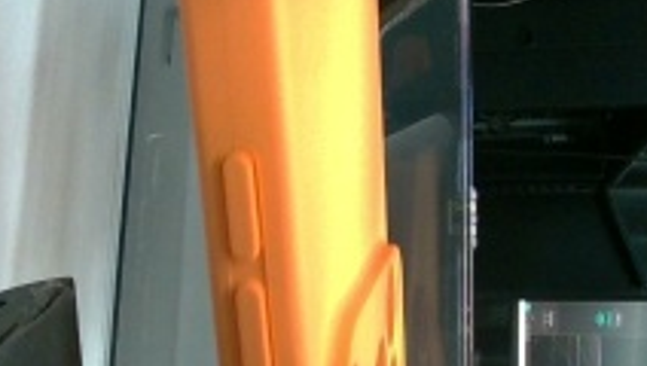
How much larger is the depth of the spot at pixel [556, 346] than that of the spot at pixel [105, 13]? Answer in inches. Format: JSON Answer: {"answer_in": 50.8}
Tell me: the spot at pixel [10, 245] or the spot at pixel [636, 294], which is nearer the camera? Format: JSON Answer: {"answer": "spot at pixel [10, 245]"}
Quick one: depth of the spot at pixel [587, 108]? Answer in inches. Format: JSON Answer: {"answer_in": 50.8}
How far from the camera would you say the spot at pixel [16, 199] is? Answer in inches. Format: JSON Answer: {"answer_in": 5.9}
